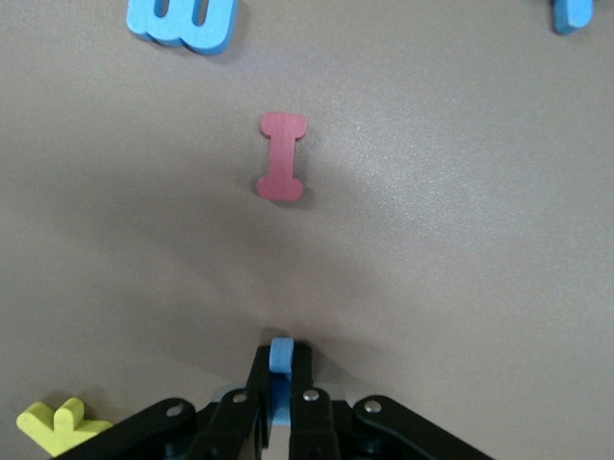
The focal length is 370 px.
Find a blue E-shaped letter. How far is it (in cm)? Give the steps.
Pixel: (176, 28)
Endpoints: (129, 27), (233, 27)
Apparent size = 233 - 129 = 104 px
Actual size ≈ 3.7 cm
Depth = focal length · actual size / apparent size = 370 · 3.7 / 104 = 13.2 cm
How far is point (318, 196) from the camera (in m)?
0.146
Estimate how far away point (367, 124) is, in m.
0.142
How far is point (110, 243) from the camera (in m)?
0.148
